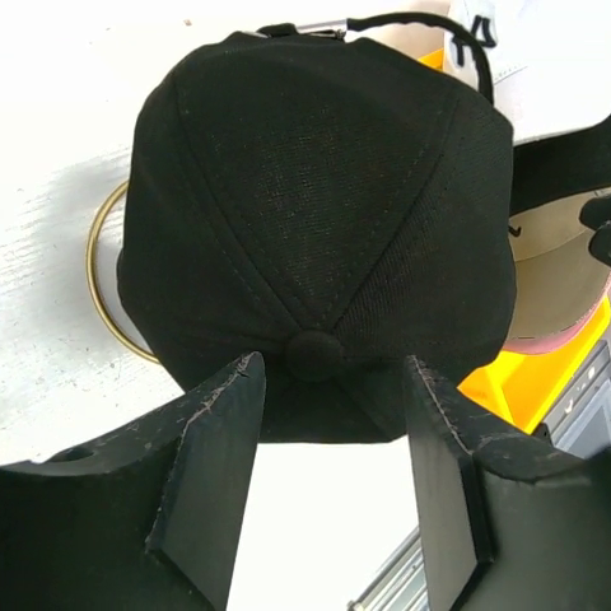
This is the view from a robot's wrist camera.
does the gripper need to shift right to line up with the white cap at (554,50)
yes
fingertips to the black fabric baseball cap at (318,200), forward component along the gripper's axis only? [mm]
About 38 mm along the axis.
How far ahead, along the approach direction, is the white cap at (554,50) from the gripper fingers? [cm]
28.5 cm.
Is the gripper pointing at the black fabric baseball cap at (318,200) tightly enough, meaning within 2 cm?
no
